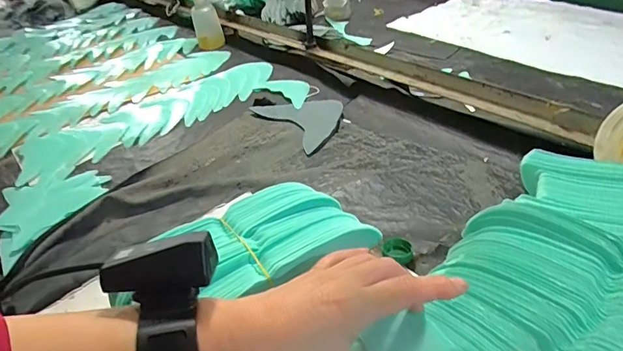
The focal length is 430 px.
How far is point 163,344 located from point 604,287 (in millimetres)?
323

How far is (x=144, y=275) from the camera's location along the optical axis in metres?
0.27

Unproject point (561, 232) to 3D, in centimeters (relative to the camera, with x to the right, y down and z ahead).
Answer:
(22.1, 5.0, 37.7)

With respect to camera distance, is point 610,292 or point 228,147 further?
point 228,147

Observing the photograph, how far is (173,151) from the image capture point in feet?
2.16

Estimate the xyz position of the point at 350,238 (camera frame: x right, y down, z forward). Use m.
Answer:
(0.037, 0.059, 0.402)

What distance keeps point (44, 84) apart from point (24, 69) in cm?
19.0

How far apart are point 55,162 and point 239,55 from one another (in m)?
0.45

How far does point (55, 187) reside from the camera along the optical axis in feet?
1.99

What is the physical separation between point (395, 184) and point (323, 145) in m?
0.13

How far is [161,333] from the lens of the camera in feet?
0.85

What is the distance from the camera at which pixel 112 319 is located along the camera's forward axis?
267 mm

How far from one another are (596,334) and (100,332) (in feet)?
1.07

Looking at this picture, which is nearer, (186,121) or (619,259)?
(619,259)

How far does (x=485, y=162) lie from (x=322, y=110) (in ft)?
0.87

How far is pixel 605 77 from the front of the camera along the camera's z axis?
2.394 ft

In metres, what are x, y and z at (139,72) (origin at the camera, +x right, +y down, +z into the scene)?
(-0.390, -0.234, 0.963)

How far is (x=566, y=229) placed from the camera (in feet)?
1.24

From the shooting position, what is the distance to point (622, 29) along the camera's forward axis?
0.85 m

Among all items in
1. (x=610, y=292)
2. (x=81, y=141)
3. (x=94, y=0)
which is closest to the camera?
(x=610, y=292)

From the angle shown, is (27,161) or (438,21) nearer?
(27,161)

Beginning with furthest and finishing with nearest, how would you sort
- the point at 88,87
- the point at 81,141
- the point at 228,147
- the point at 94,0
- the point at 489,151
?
the point at 94,0 > the point at 88,87 > the point at 81,141 > the point at 228,147 > the point at 489,151

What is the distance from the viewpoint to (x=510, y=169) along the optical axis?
1.757ft
